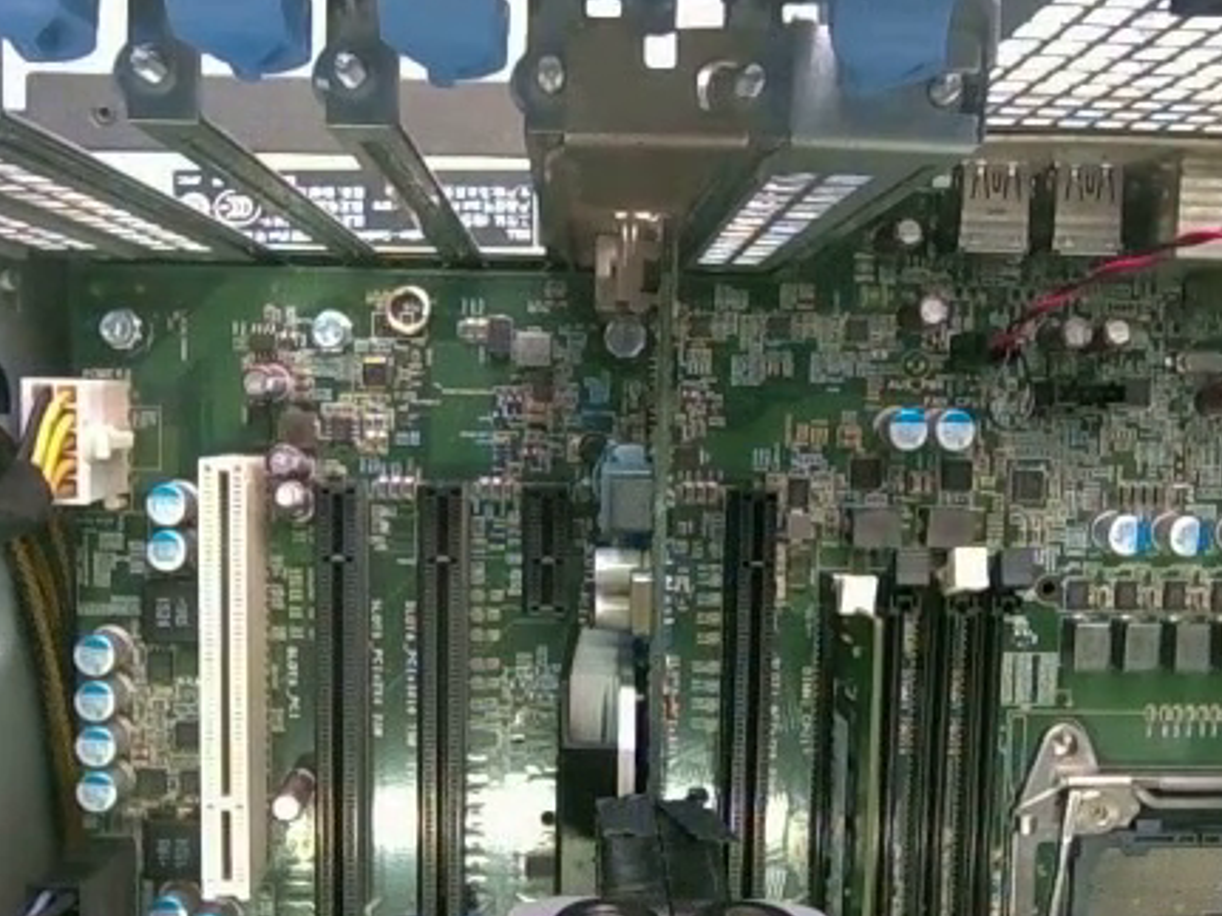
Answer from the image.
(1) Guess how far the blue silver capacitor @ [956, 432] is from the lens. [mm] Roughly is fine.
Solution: 222
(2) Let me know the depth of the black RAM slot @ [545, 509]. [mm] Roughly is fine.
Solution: 224
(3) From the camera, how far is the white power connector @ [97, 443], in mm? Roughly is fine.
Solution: 205
